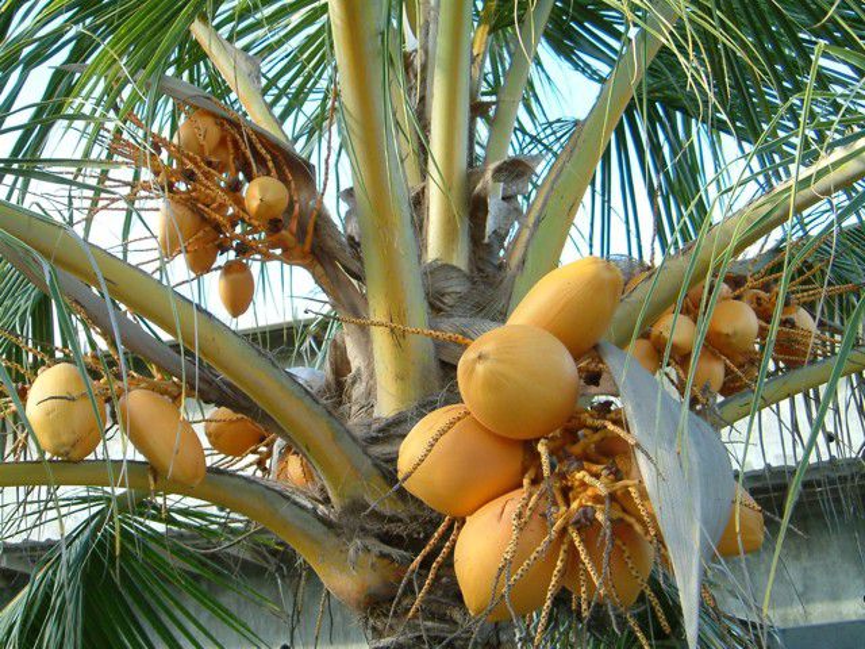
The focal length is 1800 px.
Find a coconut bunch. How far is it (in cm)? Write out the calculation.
Position in the image: (538, 463)
Edge pixels: (535, 287), (541, 625)
Size in pixels = sqrt((541 - 535)**2 + (625 - 287)**2) = 338 px
True size ~ 51.8 cm
Distance = focal length * true size / size in pixels = 1800 * 51.8 / 338 = 275.9 cm
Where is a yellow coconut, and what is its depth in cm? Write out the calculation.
Position in the image: (491, 559)
Edge pixels: (493, 621), (514, 491)
Size in pixels = sqrt((514 - 493)**2 + (621 - 491)**2) = 132 px
True size ~ 20.0 cm
Distance = focal length * true size / size in pixels = 1800 * 20.0 / 132 = 272.7 cm
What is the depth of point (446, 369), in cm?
342.9
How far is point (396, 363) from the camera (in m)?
3.38
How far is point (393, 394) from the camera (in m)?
3.39
